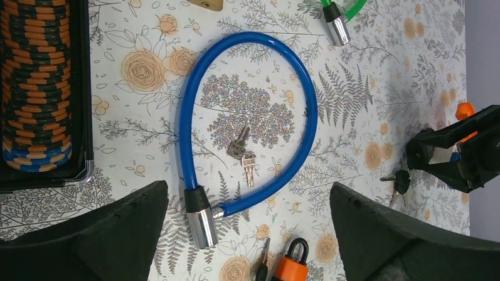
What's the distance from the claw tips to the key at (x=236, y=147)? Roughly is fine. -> 6 inches
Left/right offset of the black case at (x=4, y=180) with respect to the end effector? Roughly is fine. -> 6 inches to the left
